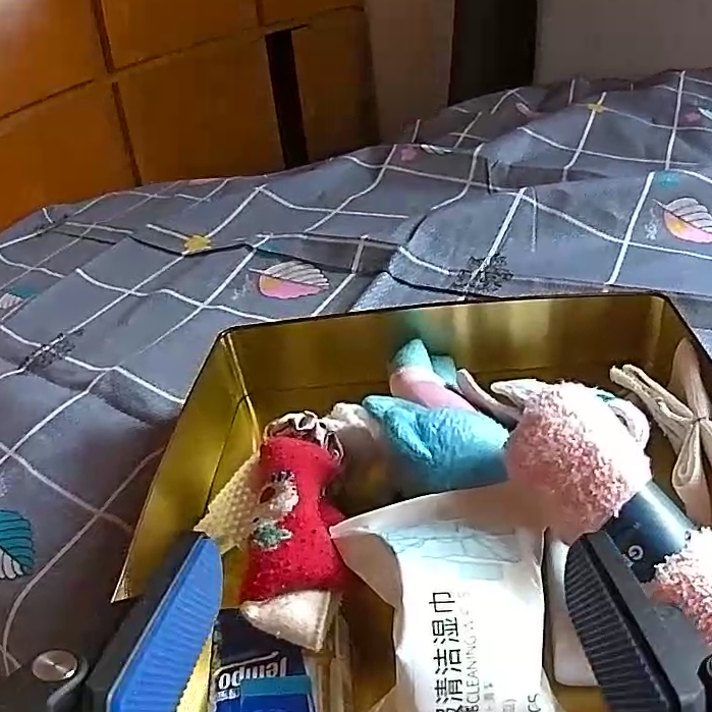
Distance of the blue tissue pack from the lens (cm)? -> 20.1 centimetres.
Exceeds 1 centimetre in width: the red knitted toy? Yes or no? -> Yes.
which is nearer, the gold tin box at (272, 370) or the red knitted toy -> The red knitted toy.
